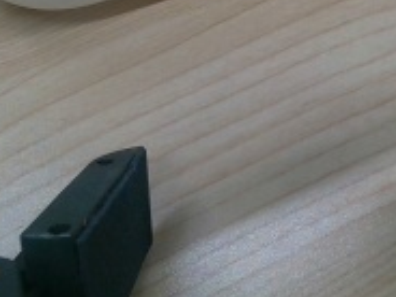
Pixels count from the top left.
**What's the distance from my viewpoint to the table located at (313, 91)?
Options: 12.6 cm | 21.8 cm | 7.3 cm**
12.6 cm

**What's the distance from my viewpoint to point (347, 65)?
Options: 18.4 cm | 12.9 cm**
12.9 cm

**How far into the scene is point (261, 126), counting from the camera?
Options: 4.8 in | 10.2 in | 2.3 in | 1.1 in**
4.8 in

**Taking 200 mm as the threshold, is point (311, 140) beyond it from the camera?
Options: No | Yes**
No

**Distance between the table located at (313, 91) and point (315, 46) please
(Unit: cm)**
1.6 cm

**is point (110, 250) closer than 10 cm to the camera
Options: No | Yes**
Yes

